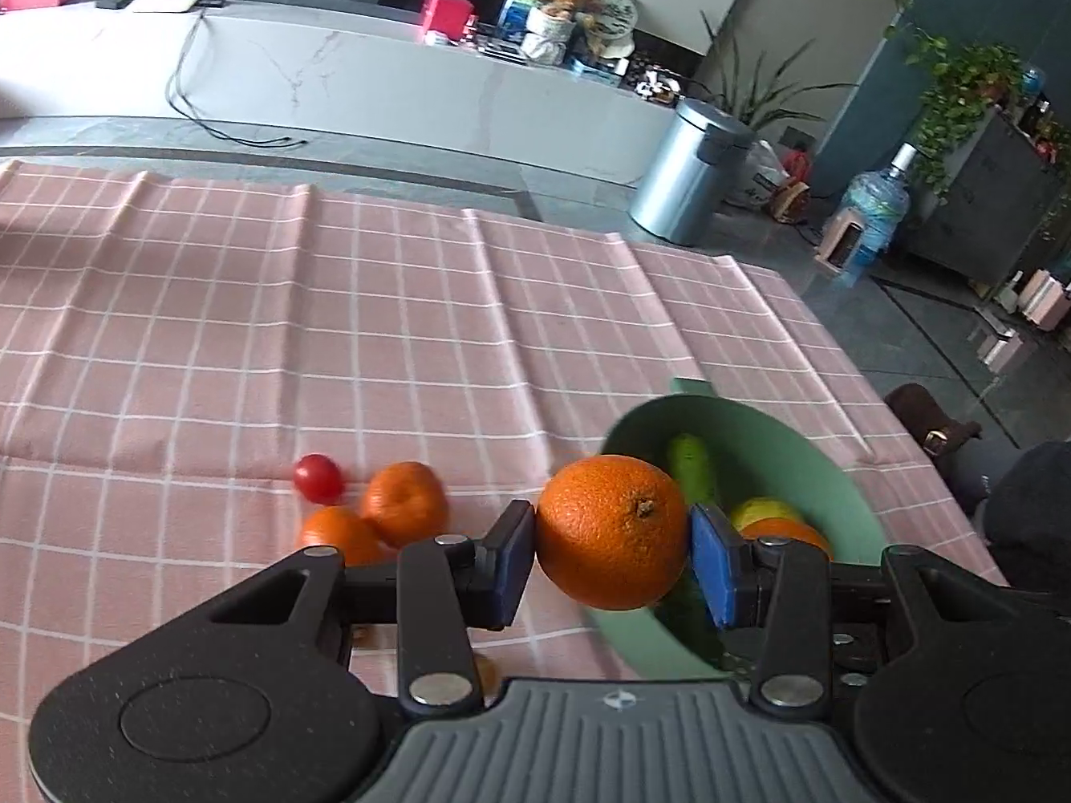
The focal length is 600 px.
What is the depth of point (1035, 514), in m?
0.504
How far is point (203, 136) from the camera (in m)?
1.191
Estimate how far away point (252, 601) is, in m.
0.071
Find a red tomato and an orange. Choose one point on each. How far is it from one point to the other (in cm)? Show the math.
Red tomato: pixel (318, 480), depth ≈ 27.7 cm
Orange: pixel (613, 537), depth ≈ 13.5 cm
Difference across the image ≈ 15.3 cm
Depth difference = 27.7 − 13.5 = 14.2 cm
Distance = √(difference across the image² + depth difference²) = √(15.3² + 14.2²) = 20.9 cm
